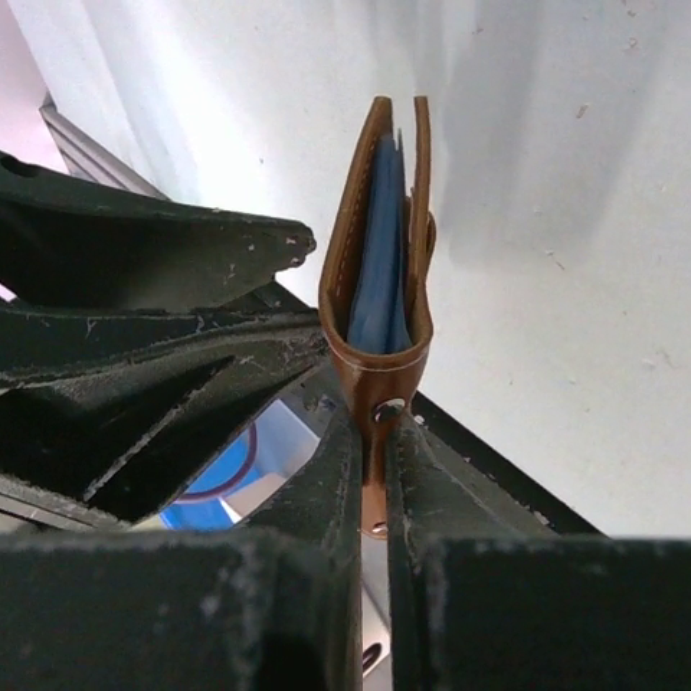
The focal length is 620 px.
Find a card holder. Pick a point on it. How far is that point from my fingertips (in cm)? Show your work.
Where the fingertips would meet: pixel (377, 419), depth ≈ 14.9 cm
Card holder: pixel (380, 353), depth ≈ 10.9 cm
Forward = object depth − fingertip depth = 10.9 − 14.9 = -4.0 cm
Right of the fingertips ≈ 0.1 cm
Down from the fingertips ≈ -1.6 cm
Straight-line distance = √(forward² + right² + down²) = √((-4.0)² + 0.1² + (-1.6)²) = 4.3 cm
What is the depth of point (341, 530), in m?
0.08
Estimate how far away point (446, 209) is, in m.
0.21
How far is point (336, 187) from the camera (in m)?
0.26
